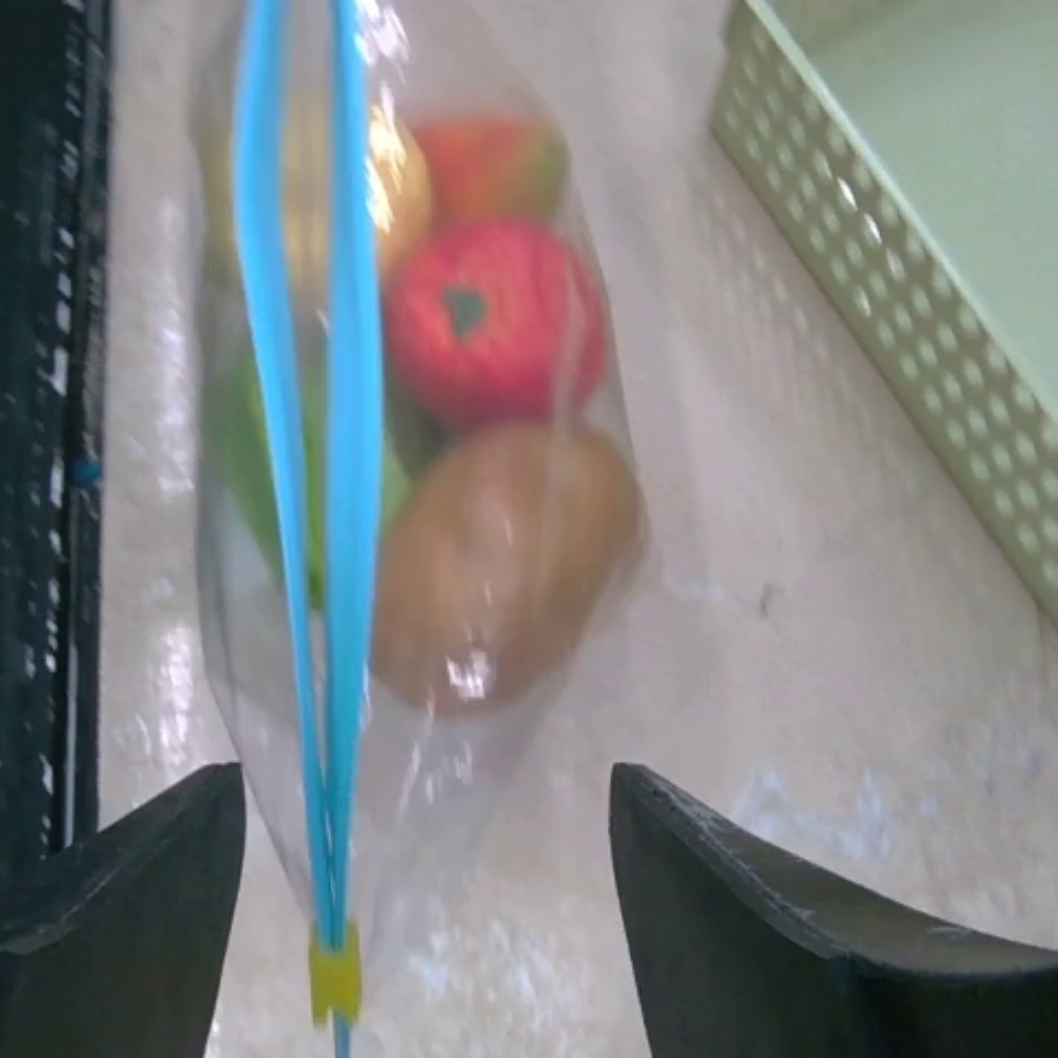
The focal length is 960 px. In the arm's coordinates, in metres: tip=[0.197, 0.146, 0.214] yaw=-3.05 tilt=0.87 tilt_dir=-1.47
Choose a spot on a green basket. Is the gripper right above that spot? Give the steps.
Green basket: at (1050, 175)
Spot straight below the gripper: (436, 713)
Gap right in the image ≈ 0.250 m
Gap up in the image ≈ 0.212 m
Image right, in the arm's axes = (cos(yaw), sin(yaw)) = (cos(-3.05), sin(-3.05)) = (-0.996, -0.091)
Image up, in the arm's axes = (-sin(yaw), cos(yaw)) = (0.091, -0.996)
Move = gap right · image right + gap up · image up = 0.250 · (-0.996, -0.091) + 0.212 · (0.091, -0.996) = (-0.230, -0.234) m
New position = tip + move = (0.197, 0.146) + (-0.230, -0.234) = (-0.033, -0.088) m
Distance to move = √((-0.230)² + (-0.234)²) = 0.328 m
Lined up (within 0.02 m)? 0.328 ≥ 0.02, so no
